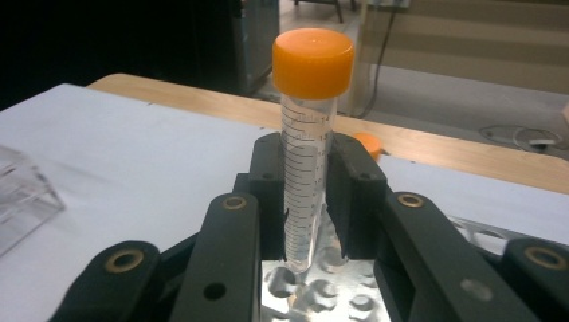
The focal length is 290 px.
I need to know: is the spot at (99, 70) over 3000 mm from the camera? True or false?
False
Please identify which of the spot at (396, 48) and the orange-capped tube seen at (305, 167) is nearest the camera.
The orange-capped tube seen at (305, 167)
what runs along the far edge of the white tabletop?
a light wooden strip
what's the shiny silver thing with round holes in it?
a metal tube rack
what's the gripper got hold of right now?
a clear tube with an orange cap
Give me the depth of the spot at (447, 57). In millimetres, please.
1254 mm
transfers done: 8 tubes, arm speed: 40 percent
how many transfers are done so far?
8 tubes
